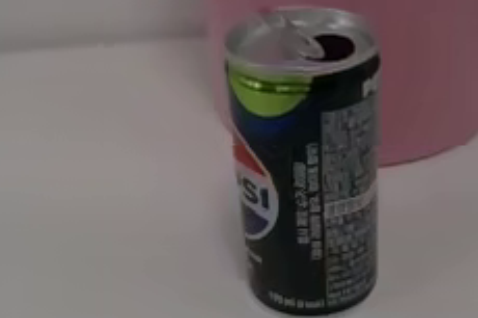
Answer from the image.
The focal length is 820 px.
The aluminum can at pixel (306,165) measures 4.9 centimeters across.
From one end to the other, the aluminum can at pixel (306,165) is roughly 11.2 centimeters.
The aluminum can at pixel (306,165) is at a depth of 27.3 centimeters.
